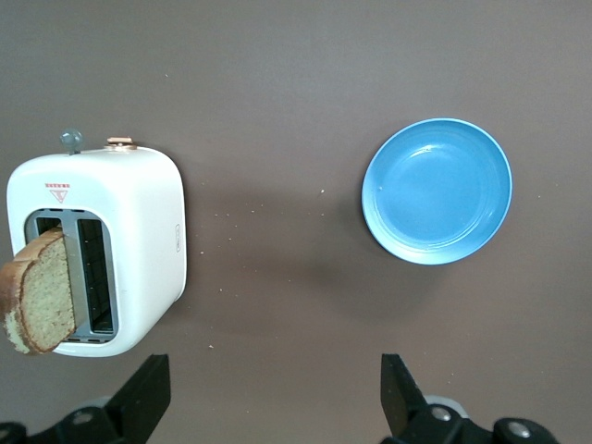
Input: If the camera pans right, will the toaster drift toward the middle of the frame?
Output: No.
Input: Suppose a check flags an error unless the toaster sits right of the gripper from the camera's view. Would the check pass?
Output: No.
